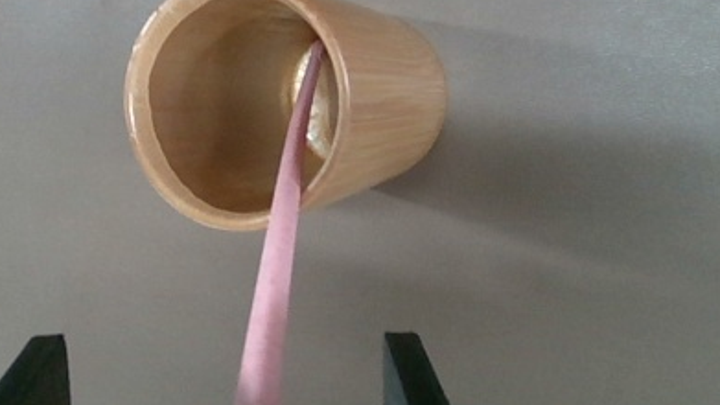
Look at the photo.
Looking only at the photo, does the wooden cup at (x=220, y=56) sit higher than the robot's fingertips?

yes

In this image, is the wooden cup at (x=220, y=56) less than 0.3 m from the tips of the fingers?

yes

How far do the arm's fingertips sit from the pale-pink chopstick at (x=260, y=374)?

about 11 mm

